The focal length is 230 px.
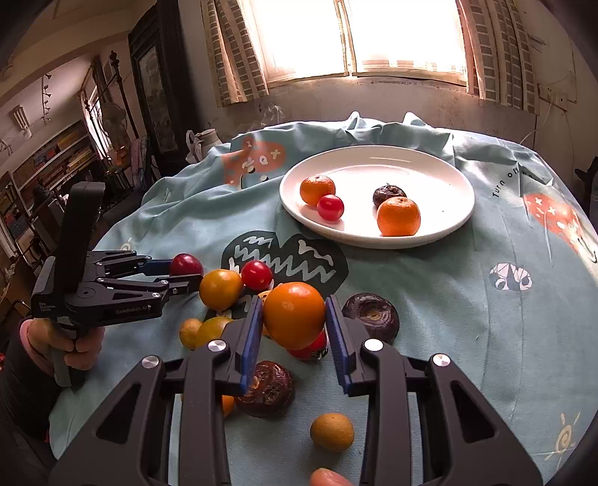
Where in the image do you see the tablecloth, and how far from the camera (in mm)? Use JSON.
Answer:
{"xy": [467, 299], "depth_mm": 146}

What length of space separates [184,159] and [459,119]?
1.675 meters

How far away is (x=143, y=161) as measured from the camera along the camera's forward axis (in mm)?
1512

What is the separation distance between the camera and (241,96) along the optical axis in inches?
39.24

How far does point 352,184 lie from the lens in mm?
319

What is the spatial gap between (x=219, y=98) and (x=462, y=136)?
1192 mm

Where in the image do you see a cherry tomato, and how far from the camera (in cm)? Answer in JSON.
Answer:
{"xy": [330, 207], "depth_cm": 24.7}

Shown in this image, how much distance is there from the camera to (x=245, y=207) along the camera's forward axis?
0.336 meters

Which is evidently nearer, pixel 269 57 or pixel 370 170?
pixel 370 170

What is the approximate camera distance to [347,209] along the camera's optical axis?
0.900 feet

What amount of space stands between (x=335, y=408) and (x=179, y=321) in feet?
0.542

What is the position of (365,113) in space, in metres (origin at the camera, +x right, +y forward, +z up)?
(0.334, 0.941, 0.627)

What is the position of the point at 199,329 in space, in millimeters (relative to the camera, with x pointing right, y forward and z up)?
(-74, 157, -66)

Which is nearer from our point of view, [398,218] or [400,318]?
[400,318]

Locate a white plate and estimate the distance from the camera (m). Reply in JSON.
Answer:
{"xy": [441, 175], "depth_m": 0.283}

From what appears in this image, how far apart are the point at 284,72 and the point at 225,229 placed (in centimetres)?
114.2

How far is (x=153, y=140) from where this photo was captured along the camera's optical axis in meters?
1.496

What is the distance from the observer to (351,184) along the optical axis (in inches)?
12.56

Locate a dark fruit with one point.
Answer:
[388, 194]

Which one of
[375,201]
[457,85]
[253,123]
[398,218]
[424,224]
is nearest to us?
[398,218]

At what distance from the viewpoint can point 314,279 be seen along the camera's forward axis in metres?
0.201
